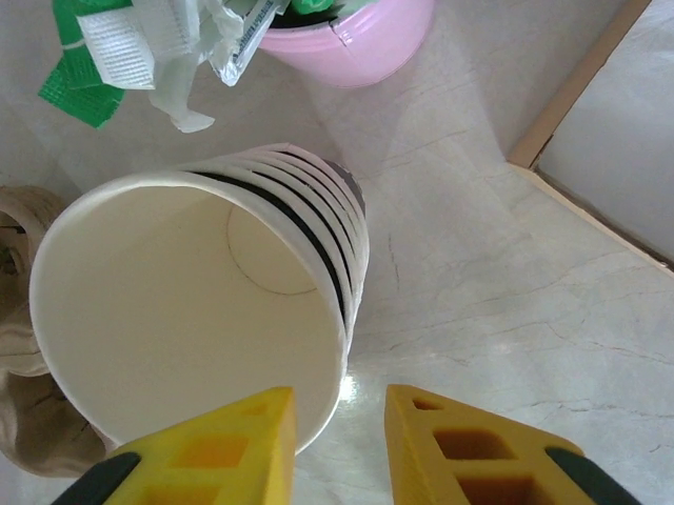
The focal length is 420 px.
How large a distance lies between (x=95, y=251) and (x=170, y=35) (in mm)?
70

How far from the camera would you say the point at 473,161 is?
10.57 inches

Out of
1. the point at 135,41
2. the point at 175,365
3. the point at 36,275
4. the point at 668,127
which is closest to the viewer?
the point at 135,41

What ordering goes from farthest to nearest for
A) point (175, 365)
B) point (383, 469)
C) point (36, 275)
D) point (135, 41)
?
point (383, 469) > point (175, 365) > point (36, 275) > point (135, 41)

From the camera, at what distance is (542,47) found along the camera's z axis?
24.4cm

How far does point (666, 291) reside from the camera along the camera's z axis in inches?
10.68

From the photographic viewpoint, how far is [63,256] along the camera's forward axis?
0.365 feet

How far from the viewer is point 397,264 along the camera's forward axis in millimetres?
297

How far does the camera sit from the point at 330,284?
4.11 inches

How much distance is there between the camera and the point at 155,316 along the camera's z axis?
5.97 inches

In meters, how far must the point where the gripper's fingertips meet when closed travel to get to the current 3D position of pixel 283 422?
0.02

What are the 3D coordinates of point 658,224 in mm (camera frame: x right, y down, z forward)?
(189, -17, 237)

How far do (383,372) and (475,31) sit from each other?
0.24 metres

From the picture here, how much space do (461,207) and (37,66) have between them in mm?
322

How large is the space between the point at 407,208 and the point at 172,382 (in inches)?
7.60

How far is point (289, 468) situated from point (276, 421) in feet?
0.06

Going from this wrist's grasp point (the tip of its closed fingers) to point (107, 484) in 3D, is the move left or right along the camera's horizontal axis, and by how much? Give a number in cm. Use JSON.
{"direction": "left", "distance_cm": 3.2}

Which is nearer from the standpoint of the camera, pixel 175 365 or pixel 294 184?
pixel 294 184

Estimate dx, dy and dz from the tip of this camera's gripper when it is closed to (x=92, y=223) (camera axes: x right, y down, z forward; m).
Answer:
(-0.067, -0.043, 0.020)

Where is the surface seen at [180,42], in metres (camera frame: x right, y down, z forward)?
(-0.030, -0.042, 0.082)

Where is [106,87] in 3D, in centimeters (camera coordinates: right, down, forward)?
(-4.8, -3.5, 8.7)

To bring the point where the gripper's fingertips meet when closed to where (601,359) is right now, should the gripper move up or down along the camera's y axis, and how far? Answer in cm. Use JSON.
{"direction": "down", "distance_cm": 4.0}

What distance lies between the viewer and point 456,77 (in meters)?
0.26

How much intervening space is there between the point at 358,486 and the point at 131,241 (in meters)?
0.32

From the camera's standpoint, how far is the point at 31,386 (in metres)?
0.32

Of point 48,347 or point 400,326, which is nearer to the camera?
point 48,347

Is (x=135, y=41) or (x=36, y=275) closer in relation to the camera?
(x=135, y=41)
